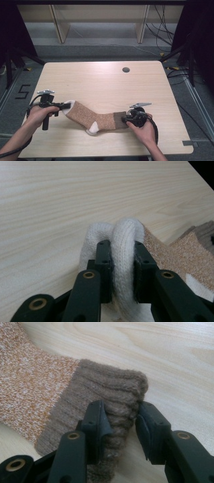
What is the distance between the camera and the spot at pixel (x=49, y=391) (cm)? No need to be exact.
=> about 14 cm
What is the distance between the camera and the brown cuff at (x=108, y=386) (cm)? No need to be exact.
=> about 10 cm
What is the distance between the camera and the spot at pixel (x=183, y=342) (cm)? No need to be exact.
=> about 14 cm
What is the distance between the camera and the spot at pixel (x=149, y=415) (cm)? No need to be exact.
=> about 8 cm
